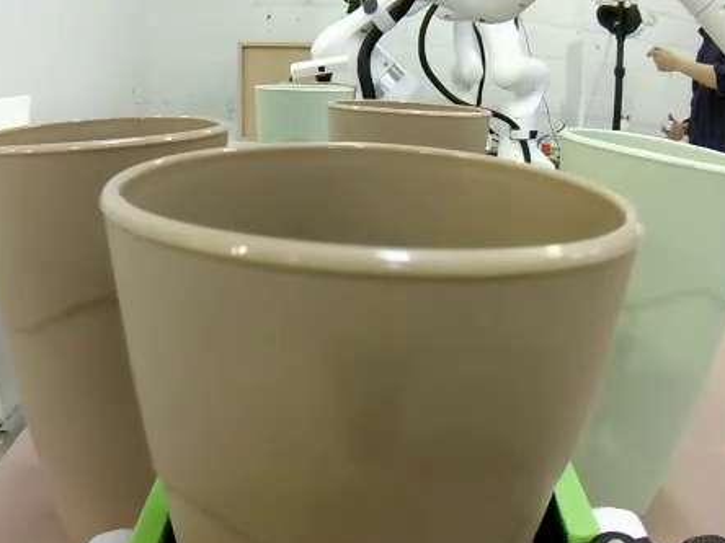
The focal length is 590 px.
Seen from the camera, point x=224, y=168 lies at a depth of 4.3 inches.
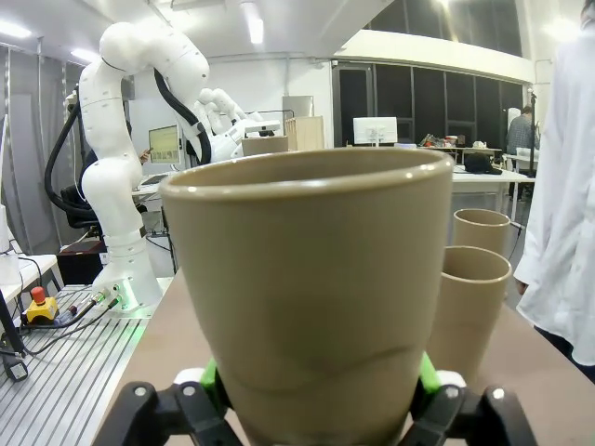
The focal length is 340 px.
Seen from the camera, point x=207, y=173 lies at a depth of 4.1 inches.
